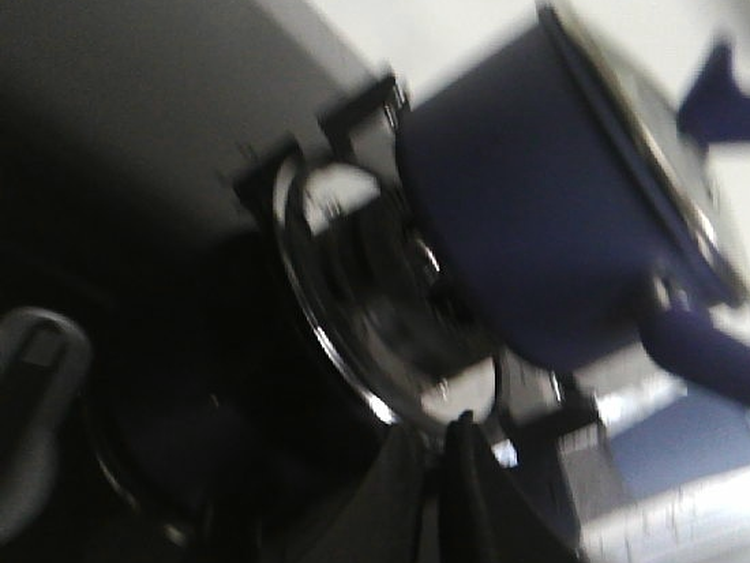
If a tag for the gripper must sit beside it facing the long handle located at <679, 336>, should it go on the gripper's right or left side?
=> right
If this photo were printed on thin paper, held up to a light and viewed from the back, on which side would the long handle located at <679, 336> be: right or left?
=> left
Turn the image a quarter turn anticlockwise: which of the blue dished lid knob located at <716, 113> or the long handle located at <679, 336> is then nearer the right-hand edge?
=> the long handle
